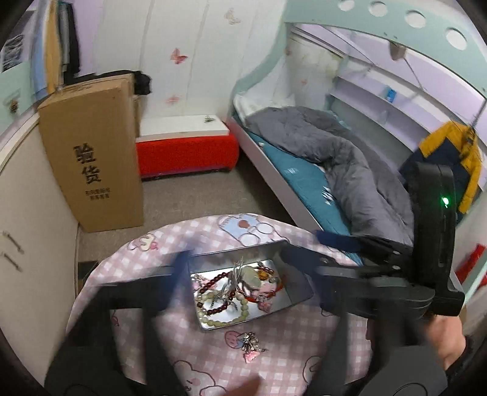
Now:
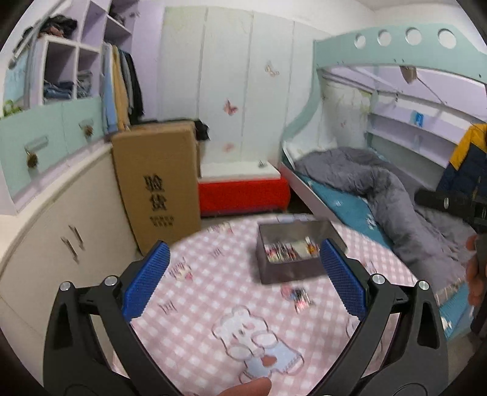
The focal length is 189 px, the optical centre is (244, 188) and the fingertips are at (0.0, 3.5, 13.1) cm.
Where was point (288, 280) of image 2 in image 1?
[232, 327]
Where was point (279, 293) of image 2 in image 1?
[222, 341]
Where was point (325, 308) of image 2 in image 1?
[279, 354]
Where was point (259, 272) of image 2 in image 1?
[195, 317]
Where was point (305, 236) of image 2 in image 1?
[254, 258]
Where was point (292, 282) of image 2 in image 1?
[238, 324]
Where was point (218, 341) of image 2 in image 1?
out of view
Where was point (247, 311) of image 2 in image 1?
[188, 365]
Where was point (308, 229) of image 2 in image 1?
[257, 251]
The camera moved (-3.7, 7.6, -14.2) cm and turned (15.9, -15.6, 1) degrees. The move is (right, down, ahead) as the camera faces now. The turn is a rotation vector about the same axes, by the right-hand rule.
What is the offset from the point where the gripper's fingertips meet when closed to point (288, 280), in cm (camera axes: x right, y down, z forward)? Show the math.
Match in image 1: (232, 327)
Lens distortion: too large to triangulate
Depth ≈ 27.9 cm
Right of the camera ≈ 7.1 cm
Down from the camera ≈ 15.2 cm
Offset = (right, down, depth) - fingertips = (7.1, 15.2, 27.9) - (0.0, 3.5, 13.1) = (7.1, 11.7, 14.8) cm
Between the fingers? no
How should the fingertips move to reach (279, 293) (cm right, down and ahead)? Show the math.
Match in image 1: (222, 341)
Lens distortion: too large to triangulate
Depth ≈ 26.6 cm
Right of the camera ≈ 5.5 cm
Down from the camera ≈ 17.1 cm
Offset = (right, down, depth) - fingertips = (5.5, 17.1, 26.6) - (0.0, 3.5, 13.1) = (5.5, 13.6, 13.5) cm
Between the fingers? no
